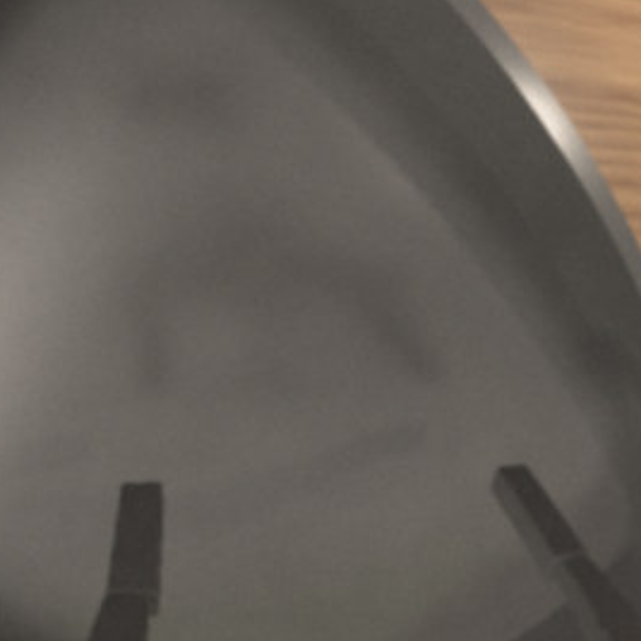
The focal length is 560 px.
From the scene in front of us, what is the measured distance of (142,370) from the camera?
13.8 centimetres

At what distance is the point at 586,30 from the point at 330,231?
9.6 centimetres

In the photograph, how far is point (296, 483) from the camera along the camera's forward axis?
0.531 ft

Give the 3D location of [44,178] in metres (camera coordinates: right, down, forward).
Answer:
(-0.061, -0.034, 0.115)

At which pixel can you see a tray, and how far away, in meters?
(193, 289), 0.133 meters

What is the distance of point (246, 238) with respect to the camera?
132mm

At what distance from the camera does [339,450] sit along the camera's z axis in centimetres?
16.0

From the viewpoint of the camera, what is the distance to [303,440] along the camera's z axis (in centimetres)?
15.6

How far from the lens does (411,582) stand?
192 millimetres

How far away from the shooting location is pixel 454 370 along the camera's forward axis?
159mm

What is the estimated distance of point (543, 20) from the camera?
0.425 ft

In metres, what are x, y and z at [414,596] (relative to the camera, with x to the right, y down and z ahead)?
(0.040, 0.103, 0.196)
